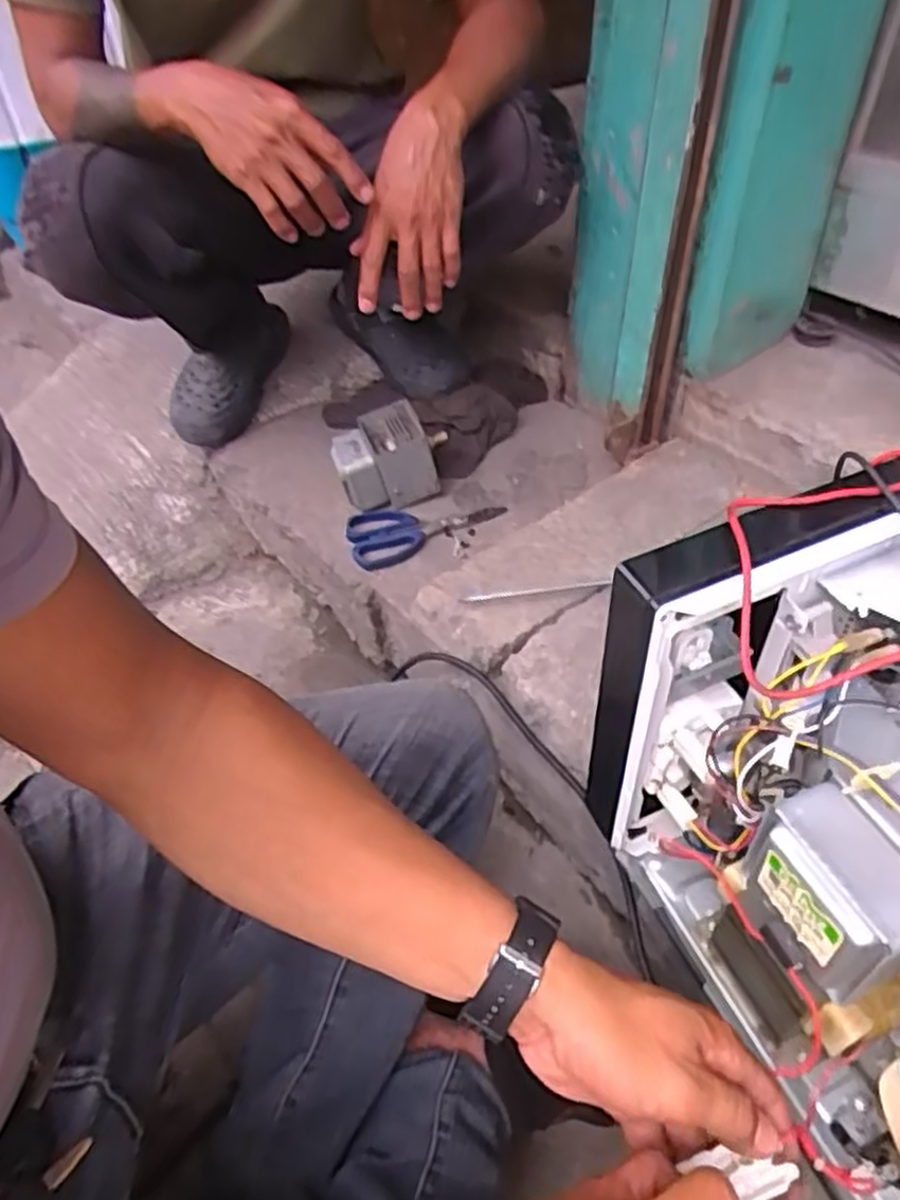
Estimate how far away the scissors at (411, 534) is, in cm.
86.0
